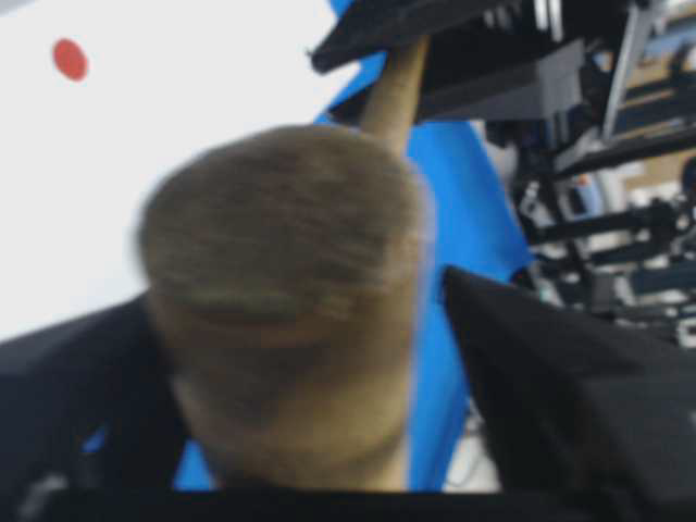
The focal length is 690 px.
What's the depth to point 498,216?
about 712 mm
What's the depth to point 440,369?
about 578 mm
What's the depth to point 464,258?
about 648 mm
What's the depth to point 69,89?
about 303 mm
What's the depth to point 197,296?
about 78 mm
